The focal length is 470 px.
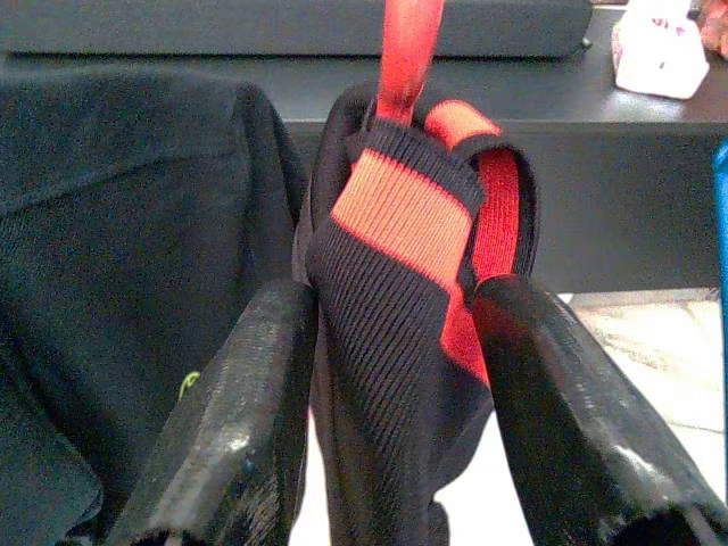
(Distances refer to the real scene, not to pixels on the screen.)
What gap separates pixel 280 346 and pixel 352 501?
0.141 ft

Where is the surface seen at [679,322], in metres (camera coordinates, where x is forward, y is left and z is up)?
(1.027, -0.695, -0.113)

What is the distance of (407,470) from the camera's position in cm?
8.4

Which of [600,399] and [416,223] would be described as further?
[416,223]

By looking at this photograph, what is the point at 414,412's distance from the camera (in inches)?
3.20

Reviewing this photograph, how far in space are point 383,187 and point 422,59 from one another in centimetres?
2.2

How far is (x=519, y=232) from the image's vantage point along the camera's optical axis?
0.12 metres

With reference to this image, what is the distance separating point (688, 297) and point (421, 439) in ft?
4.06

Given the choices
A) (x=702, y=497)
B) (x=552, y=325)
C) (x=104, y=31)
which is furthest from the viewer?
(x=104, y=31)

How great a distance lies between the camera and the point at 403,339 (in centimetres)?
8.0

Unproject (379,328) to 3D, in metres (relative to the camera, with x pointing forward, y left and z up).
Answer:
(0.081, -0.002, -0.010)

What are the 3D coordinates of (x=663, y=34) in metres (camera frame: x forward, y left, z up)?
(0.584, -0.375, 0.301)

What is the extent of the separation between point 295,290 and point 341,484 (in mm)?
41

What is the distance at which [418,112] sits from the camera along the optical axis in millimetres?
94

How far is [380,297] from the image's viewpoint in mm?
81

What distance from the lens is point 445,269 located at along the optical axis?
0.282ft

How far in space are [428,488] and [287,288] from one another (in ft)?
0.16

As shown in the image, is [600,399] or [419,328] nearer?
[600,399]

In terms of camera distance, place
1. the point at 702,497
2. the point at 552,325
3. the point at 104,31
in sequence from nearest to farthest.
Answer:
the point at 702,497 → the point at 552,325 → the point at 104,31

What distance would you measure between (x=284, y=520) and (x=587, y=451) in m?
0.04

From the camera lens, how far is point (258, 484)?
0.05 metres

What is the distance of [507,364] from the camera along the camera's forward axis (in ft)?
0.27

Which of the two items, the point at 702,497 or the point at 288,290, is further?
the point at 288,290
